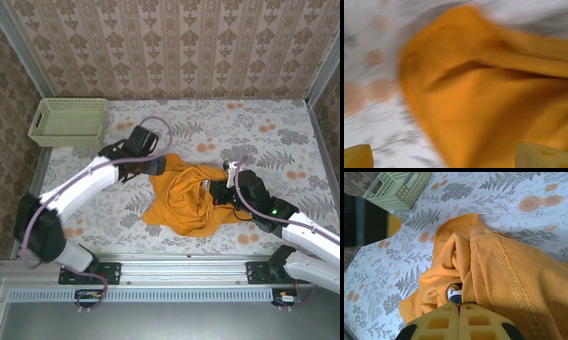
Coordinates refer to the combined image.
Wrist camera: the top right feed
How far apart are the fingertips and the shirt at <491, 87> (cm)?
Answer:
16.0
